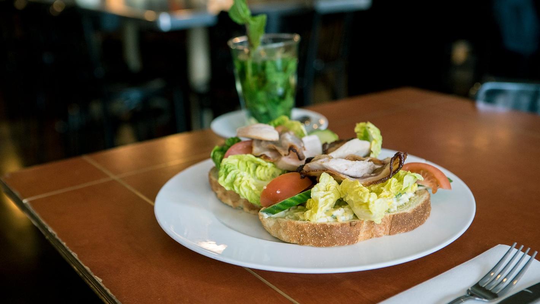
1. Actual length of the small white saucer, please. Use cm. A rough figure will do. Spell it out.
fifteen centimetres
2. the depth at the slice of bread at <351, 228> in cm? A rough figure will do. Spell it out.
sixty-three centimetres
3. Camera-wise, the white plate at <275, 255> or the tall glass at <266, 75>, which is closer?
the white plate
4. Which object is physically larger, the tall glass at <266, 75> or the white plate at <275, 255>?
the white plate
5. Would a ruler show the tall glass at <266, 75> as wider than 5 centimetres?
yes
6. How far into the scene is the small white saucer, counting from the camera in cm? A rough figure will do. Spell it out.
one hundred one centimetres
